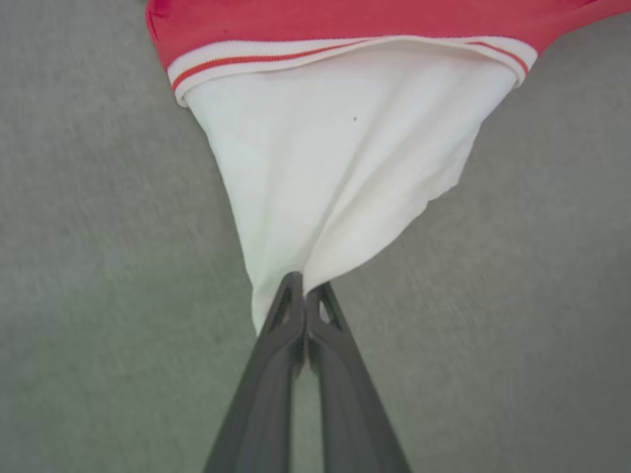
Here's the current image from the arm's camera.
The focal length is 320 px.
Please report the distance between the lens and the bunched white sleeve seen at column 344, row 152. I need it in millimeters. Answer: 143 mm
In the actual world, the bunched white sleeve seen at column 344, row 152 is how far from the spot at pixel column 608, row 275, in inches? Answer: 5.9 in
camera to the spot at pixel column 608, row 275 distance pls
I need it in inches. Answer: 6.4 in
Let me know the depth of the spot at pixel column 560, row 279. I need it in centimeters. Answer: 16.0 cm
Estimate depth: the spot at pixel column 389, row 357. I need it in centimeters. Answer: 15.1 cm
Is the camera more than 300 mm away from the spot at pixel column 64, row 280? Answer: no
